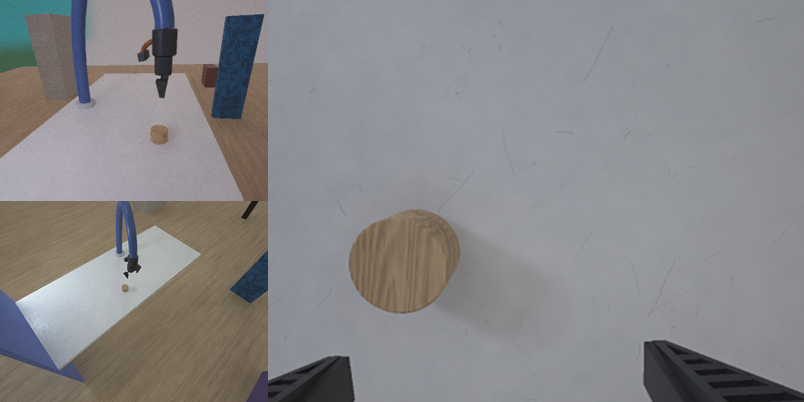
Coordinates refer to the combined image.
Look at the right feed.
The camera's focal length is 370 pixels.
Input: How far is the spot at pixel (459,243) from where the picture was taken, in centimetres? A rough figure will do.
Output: About 23 centimetres
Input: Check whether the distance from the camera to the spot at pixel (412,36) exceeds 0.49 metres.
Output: No
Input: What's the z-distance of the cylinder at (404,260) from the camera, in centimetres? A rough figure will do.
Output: About 19 centimetres
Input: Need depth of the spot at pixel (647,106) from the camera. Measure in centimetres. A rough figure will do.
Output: About 22 centimetres
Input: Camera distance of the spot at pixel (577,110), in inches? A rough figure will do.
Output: About 9 inches
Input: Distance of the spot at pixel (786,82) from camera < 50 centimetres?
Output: Yes
